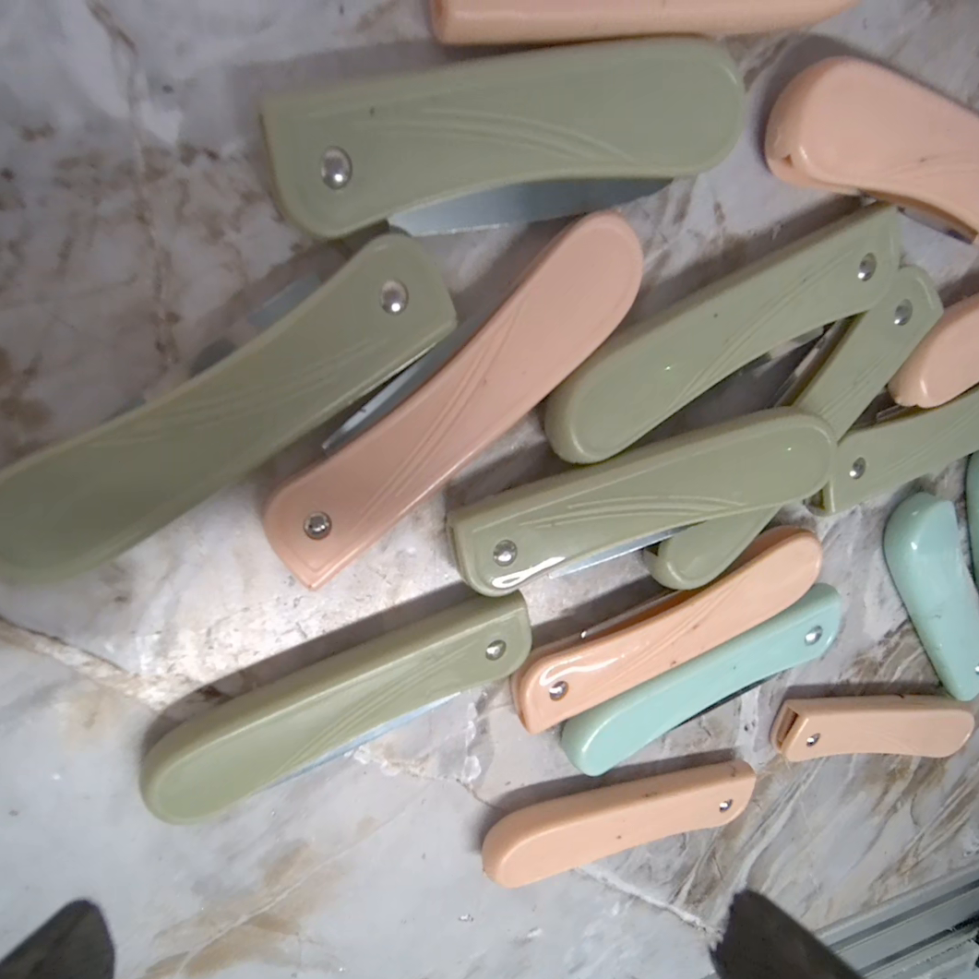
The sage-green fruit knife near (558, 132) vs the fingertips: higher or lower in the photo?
In the photo, the sage-green fruit knife near (558, 132) appears higher than the fingertips.
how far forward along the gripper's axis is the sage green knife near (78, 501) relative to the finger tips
1.8in or so.
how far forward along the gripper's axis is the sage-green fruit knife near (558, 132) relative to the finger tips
3.1in or so.
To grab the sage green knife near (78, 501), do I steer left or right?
Left.
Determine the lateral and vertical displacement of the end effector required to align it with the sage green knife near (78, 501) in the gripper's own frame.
The gripper should go 2.4in left and 1.9in up.
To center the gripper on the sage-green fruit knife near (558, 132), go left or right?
Right for the sage-green fruit knife near (558, 132).
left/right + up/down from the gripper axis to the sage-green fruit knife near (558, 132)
Move 1.1in right and 4.1in up.
